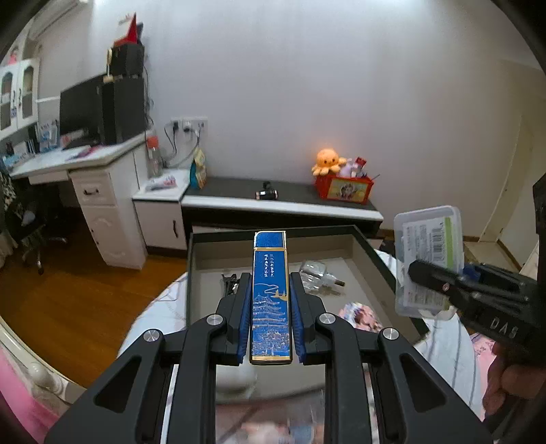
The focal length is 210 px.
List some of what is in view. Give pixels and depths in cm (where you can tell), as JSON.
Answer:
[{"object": "white desk", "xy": [85, 161]}, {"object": "long blue box", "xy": [271, 307], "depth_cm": 9.2}, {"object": "red box", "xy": [344, 188], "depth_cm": 119.8}, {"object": "low dark-topped cabinet", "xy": [283, 205], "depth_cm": 112.7}, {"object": "case", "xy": [428, 239], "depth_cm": 12.7}, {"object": "dark-rimmed grey tray", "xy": [189, 266], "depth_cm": 24.9}]

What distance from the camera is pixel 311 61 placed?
0.940m

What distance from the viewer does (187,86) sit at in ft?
3.266

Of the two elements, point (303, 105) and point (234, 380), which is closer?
point (234, 380)

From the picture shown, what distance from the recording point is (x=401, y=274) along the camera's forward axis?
0.487 feet

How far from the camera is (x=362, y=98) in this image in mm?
1061

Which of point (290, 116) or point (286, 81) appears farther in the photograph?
point (290, 116)

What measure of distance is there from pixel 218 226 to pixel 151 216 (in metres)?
0.401

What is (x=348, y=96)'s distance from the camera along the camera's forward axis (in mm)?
1061

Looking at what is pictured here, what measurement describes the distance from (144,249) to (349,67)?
5.641 feet

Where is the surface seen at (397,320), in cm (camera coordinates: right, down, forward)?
(18.5, 13.7, 23.7)

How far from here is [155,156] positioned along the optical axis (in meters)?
1.116

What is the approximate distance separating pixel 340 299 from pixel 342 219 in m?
0.912

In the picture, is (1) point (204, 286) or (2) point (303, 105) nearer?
(1) point (204, 286)

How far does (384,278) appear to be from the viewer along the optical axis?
0.911ft

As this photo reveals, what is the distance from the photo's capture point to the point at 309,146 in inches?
49.49

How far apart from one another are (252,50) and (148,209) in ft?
3.562

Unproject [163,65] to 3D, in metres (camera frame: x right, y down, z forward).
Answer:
(-0.636, -0.967, 0.887)
